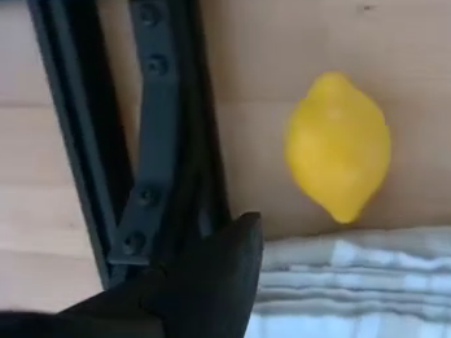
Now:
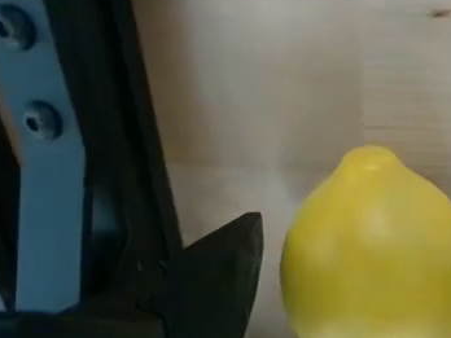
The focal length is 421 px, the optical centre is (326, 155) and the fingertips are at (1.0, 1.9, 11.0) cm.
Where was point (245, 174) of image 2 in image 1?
[262, 104]
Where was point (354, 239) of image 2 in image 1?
[322, 129]
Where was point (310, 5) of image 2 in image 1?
[296, 4]
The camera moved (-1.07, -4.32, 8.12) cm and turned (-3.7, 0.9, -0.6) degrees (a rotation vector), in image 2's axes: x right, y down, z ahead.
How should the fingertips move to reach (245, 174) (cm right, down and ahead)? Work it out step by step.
In image 1: (262, 104)
Lens distortion: small
Corrected for the turn = (262, 104) rotated by (3.7, -0.9, 0.6) degrees = (255, 75)
Shift in y = 75 - 174 = -99 px
Pixels from centre = 75 - 155 = -80 px
Depth = (focal length × move down - pixels from centre × move ahead) / shift = (421 × (-4.32) - (-80) × 8.12) / (-99) = (-1818.72 - (-649.6)) / (-99) = -1169.12 / (-99) = 11.8 cm
Right of the camera = (x - centre x) × depth / focal length = (245 - 326) × 11.8 / 421 = -2.3 cm
Down from the camera = (y - centre y) × depth / focal length = (174 - 155) × 11.8 / 421 = 0.5 cm
Offset = (right, down, depth) - fingertips = (-2.3, 0.5, 11.8) - (1.0, 1.9, 11.0) = (-3.3, -1.4, 0.8) cm
Is that point where the fingertips would close? maybe
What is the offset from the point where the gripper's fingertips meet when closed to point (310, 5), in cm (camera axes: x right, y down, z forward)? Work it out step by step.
In image 1: (296, 4)
Lens distortion: small
Corrected for the turn = (296, 4) rotated by (3.7, -0.9, 0.6) degrees = (290, -28)
Shift in y = -28 - 5 = -33 px
Pixels from centre = -28 - 155 = -183 px
Depth = (focal length × move down - pixels from centre × move ahead) / shift = (421 × (-4.32) - (-183) × 8.12) / (-33) = (-1818.72 - (-1485.96)) / (-33) = -332.76 / (-33) = 10.1 cm
Right of the camera = (x - centre x) × depth / focal length = (310 - 326) × 10.1 / 421 = -0.4 cm
Down from the camera = (y - centre y) × depth / focal length = (5 - 155) × 10.1 / 421 = -3.6 cm
Offset = (right, down, depth) - fingertips = (-0.4, -3.6, 10.1) - (1.0, 1.9, 11.0) = (-1.4, -5.5, -0.9) cm
Is that point where the fingertips would close? no
